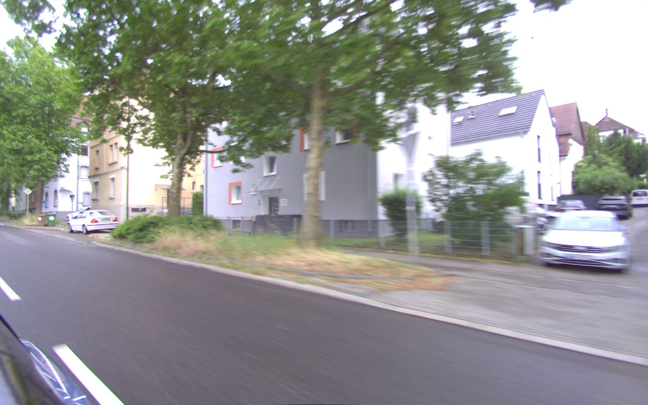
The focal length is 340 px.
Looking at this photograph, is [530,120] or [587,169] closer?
[530,120]

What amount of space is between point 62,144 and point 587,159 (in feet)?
169

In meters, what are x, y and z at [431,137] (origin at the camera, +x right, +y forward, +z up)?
(7.24, 21.61, 3.99)

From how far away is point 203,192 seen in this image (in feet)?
103

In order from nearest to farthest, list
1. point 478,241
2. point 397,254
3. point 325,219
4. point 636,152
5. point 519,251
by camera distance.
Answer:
point 519,251 → point 478,241 → point 397,254 → point 325,219 → point 636,152

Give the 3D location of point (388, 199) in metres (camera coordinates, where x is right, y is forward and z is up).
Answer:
(2.80, 13.66, 0.08)

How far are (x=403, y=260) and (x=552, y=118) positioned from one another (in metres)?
26.2

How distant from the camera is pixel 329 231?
1814cm

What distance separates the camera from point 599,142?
125ft

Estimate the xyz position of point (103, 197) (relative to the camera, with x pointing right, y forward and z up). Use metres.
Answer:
(-21.58, 33.76, 0.38)

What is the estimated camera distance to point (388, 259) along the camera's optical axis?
10.9 meters

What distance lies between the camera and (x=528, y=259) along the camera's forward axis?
32.5 feet

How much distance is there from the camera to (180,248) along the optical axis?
975 centimetres

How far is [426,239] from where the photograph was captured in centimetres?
1442

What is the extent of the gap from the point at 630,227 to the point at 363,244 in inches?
323

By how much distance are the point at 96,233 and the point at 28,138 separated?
1178cm

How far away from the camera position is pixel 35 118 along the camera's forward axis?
88.6ft

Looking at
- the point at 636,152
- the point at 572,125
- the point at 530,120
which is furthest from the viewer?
the point at 636,152

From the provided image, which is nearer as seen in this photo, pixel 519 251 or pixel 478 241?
pixel 519 251

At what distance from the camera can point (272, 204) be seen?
21976 millimetres

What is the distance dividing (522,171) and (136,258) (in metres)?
12.2

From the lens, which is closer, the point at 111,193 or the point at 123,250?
the point at 123,250

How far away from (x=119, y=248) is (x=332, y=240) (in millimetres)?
7836
